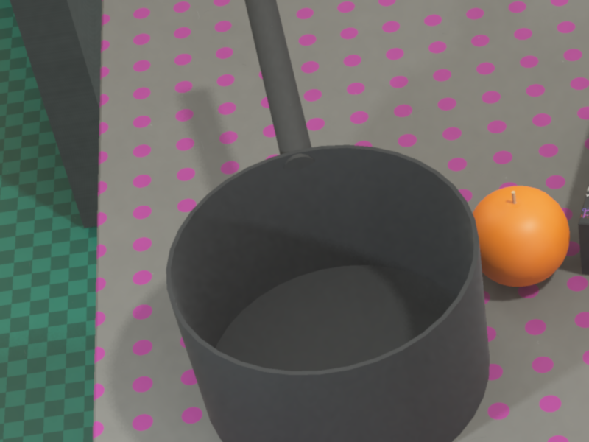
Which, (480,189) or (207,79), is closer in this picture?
(480,189)

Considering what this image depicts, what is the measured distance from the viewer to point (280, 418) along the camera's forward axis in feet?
4.029

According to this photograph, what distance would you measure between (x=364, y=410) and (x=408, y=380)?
0.108 ft

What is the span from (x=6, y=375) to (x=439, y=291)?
121.6cm

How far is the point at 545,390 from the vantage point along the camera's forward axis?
130.1 centimetres

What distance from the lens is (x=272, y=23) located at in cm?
139.7

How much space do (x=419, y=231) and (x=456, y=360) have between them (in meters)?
0.137

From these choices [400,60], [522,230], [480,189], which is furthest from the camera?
[400,60]

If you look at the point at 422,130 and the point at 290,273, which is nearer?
the point at 290,273

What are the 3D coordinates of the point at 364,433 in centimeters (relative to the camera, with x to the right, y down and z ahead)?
(4.4, 13.2, 123.3)

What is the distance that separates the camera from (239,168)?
4.910 ft

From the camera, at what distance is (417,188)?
1.321m

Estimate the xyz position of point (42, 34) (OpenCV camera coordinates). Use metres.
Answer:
(-0.306, -0.226, 2.415)

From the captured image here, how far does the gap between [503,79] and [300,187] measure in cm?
24.6

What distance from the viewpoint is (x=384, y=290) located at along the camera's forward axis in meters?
1.380

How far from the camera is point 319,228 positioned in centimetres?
137.7

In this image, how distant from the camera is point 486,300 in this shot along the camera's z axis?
136.4 centimetres

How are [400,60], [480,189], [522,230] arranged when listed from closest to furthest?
[522,230], [480,189], [400,60]

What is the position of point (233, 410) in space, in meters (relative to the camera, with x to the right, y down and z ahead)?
(-0.038, 0.119, 1.252)

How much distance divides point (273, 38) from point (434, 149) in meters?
0.166

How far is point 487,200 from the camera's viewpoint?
1350 mm

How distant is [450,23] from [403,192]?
0.932 ft

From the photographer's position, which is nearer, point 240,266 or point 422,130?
point 240,266
